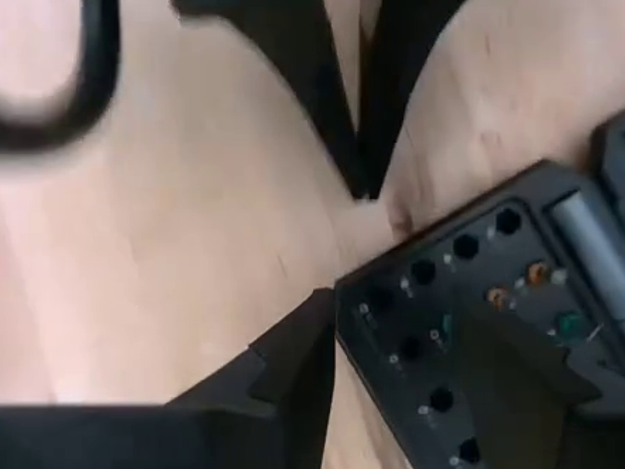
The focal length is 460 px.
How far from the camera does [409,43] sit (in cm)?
11.0

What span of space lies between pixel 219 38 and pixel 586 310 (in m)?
0.15

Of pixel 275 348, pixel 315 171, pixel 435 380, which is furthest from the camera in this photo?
pixel 315 171

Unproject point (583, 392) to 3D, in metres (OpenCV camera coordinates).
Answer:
(0.037, 0.021, 0.058)

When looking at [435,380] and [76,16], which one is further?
[76,16]

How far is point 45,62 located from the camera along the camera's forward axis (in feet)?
0.57

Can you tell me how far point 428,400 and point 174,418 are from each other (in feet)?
0.38

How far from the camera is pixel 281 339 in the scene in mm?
78

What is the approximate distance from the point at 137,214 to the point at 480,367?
12.9 cm

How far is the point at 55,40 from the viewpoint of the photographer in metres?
0.17

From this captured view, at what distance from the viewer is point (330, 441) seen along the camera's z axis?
0.16 metres

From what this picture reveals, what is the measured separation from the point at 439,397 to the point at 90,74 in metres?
0.16

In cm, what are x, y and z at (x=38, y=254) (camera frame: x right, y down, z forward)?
(-9.7, 0.7, 17.3)

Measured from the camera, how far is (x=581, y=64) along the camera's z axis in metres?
0.15

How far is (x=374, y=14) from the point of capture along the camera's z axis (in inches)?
6.20

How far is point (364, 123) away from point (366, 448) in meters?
0.11

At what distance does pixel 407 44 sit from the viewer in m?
0.11

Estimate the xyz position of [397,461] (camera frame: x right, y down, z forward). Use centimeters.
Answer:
(2.9, 7.8, 15.3)

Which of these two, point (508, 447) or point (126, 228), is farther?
point (126, 228)

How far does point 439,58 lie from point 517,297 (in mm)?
84

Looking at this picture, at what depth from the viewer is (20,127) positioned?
0.18m

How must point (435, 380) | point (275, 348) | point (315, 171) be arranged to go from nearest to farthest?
point (275, 348) < point (435, 380) < point (315, 171)

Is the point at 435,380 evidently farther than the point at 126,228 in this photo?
No
